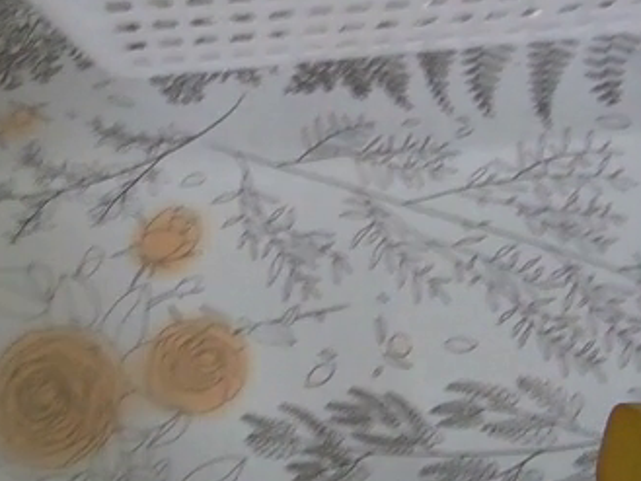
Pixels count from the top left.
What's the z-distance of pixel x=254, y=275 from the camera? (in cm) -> 22.5 cm
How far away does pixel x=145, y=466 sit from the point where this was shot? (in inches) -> 8.0 in
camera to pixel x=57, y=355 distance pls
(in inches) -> 8.3 in
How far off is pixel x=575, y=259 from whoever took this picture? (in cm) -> 23.3 cm
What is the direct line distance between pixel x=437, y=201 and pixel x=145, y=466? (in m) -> 0.113 m
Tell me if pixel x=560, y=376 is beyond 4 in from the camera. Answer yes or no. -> Yes
